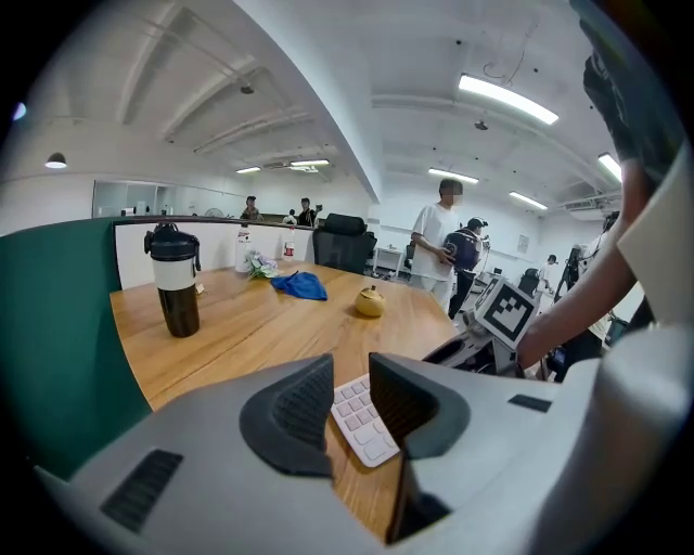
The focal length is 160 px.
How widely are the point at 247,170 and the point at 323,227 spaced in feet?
17.625

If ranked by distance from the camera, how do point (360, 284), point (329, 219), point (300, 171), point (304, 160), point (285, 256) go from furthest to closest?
point (300, 171), point (304, 160), point (329, 219), point (285, 256), point (360, 284)

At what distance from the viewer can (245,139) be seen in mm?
3141

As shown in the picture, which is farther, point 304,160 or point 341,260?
point 304,160

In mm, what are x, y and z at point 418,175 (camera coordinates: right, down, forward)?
(2079, -2964, 4134)

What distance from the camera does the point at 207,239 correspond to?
557mm

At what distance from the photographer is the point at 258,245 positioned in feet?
2.803

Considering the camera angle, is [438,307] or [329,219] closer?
[438,307]

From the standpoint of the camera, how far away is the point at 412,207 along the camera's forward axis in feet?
14.384

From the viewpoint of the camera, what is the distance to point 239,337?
28.6cm

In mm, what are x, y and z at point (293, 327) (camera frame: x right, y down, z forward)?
(-125, 121, 365)

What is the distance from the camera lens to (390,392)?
7.9cm

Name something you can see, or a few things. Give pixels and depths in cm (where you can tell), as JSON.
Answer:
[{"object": "blue cloth", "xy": [301, 285], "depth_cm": 59.4}, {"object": "dark tumbler", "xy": [177, 281]}]

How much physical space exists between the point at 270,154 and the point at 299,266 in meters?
5.080

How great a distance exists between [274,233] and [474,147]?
13.706ft

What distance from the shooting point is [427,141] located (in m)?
2.699

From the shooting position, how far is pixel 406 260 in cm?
464.5

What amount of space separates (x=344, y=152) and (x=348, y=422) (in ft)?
8.265
